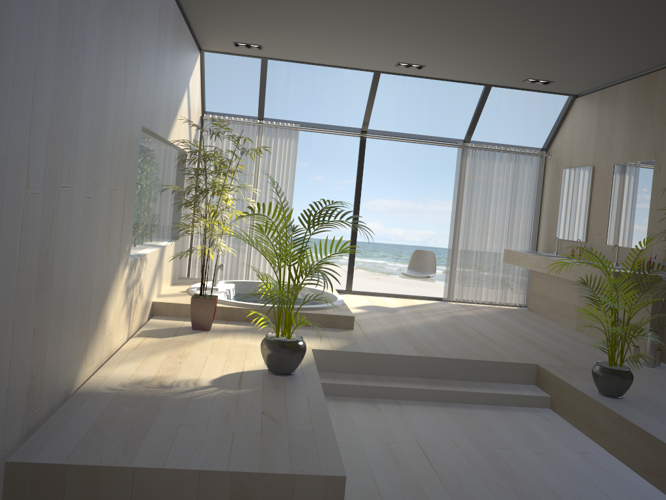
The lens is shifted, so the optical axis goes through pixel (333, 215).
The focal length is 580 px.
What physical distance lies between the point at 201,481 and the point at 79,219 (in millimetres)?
1432

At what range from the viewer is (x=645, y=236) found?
18.2 ft

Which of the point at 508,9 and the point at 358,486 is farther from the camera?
the point at 508,9

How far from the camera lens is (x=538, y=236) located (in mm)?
7735

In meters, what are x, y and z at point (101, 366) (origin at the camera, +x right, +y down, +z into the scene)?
(-1.45, 0.94, 3.61)

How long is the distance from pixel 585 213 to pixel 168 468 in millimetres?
5665

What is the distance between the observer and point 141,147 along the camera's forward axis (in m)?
4.35

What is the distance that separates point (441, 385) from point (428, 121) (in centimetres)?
1411

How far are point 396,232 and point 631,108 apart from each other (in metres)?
12.0

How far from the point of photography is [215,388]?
332 centimetres

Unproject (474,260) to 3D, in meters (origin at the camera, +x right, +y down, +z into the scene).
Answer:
(1.86, 0.59, 7.57)

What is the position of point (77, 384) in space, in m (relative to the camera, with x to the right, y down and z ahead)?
(-1.40, 0.93, 3.16)

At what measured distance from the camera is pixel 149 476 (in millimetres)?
2308

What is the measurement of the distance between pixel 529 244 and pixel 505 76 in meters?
2.34

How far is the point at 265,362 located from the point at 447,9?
3.04 metres

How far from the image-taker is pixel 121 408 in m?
2.90

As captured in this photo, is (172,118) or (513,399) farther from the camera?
(172,118)

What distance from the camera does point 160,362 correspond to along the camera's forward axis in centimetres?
373

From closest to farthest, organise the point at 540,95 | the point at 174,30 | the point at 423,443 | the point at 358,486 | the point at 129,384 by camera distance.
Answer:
the point at 358,486 → the point at 129,384 → the point at 423,443 → the point at 174,30 → the point at 540,95

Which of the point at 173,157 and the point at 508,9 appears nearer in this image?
the point at 508,9

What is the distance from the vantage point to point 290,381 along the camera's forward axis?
3.59 meters

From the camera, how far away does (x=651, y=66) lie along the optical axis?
18.3 feet

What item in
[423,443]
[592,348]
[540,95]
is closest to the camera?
[423,443]
